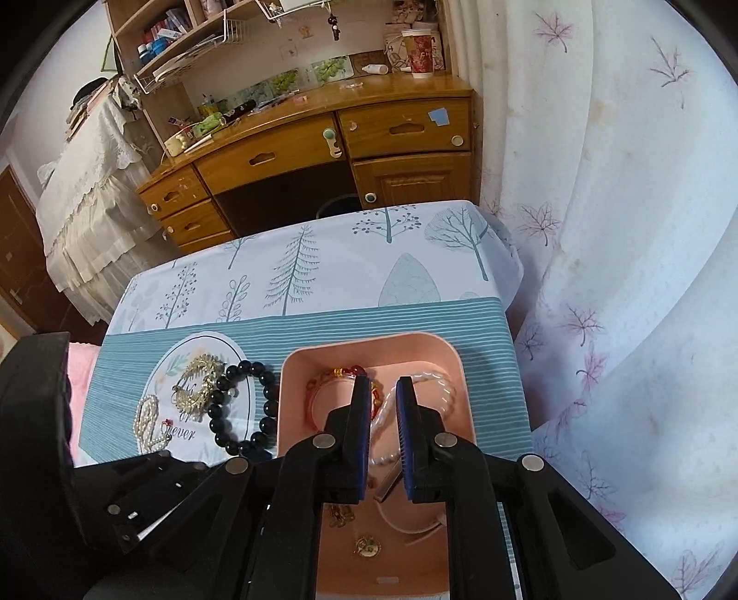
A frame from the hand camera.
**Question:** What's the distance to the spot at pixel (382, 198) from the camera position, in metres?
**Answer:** Somewhere near 0.808 m.

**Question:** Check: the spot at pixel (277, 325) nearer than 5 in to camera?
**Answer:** no

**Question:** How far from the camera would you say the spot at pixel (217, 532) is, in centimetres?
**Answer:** I'd estimate 4.1 cm.

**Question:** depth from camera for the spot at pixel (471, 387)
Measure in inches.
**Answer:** 8.5 in from the camera.

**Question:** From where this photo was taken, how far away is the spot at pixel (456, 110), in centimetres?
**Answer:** About 55.3 cm from the camera.

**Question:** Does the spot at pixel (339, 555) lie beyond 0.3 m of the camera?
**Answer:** no

